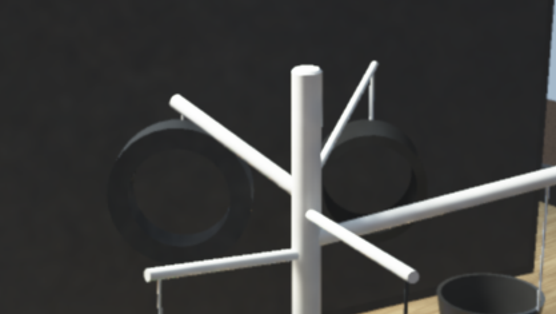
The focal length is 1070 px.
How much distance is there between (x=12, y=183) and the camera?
0.881 meters

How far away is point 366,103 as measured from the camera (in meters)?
1.024

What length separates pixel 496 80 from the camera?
1091 millimetres

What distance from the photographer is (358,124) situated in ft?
2.893

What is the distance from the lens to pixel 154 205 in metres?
0.947

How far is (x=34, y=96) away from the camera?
2.856 feet
